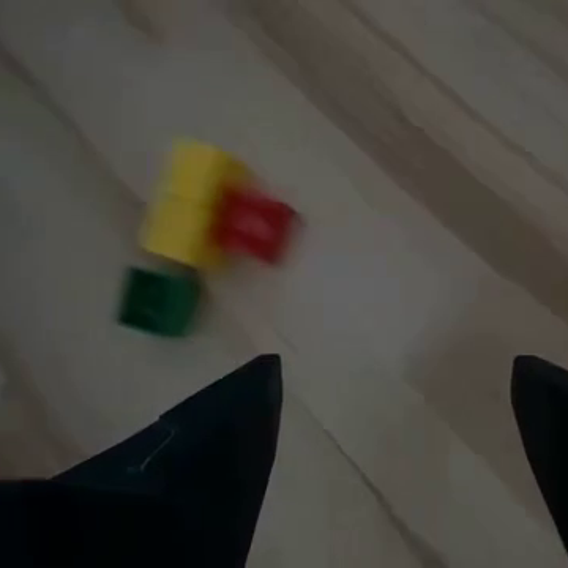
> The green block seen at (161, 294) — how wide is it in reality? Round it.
4 centimetres
